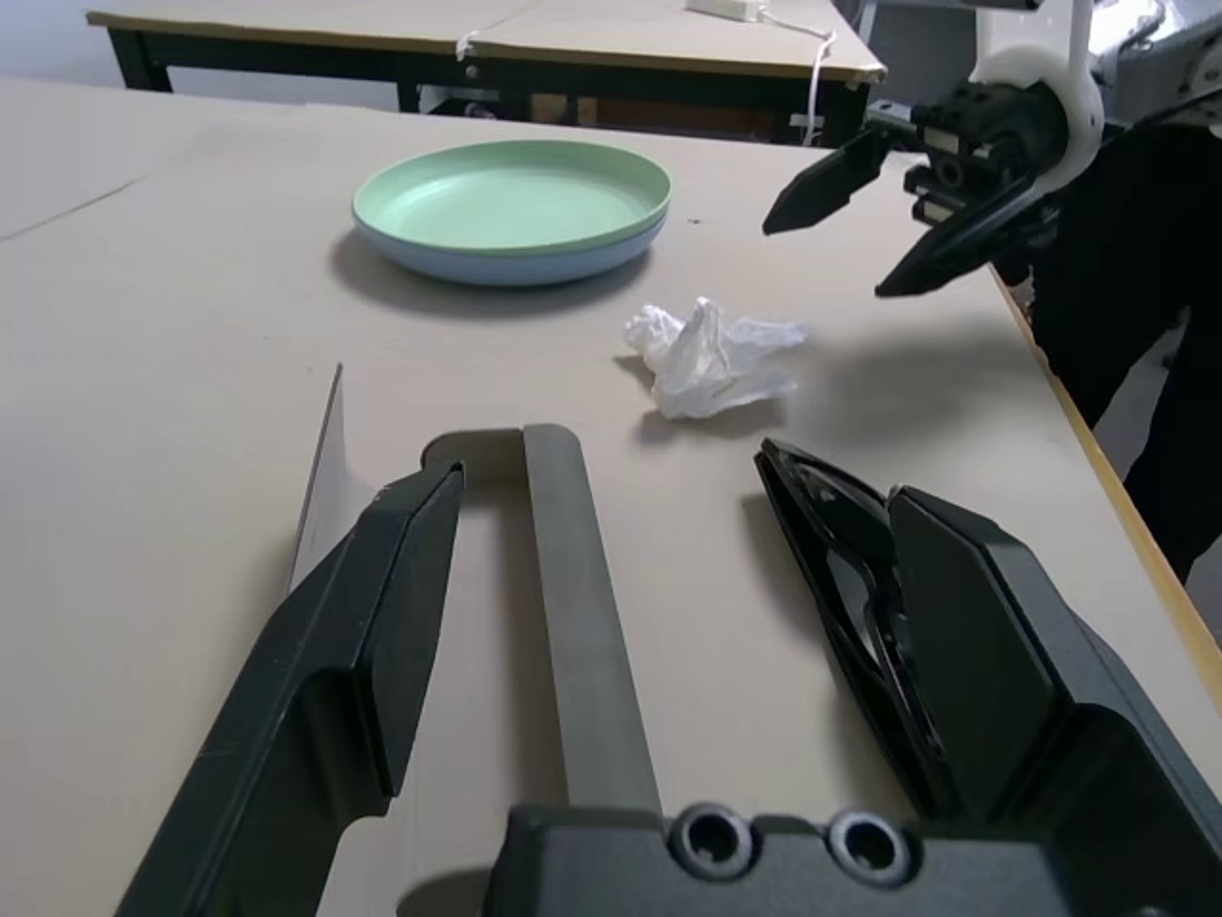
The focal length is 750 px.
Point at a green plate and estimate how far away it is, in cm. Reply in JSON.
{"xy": [510, 195], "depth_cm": 50.9}
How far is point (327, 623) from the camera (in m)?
0.083
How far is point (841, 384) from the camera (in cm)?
35.5
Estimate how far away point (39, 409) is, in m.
0.311
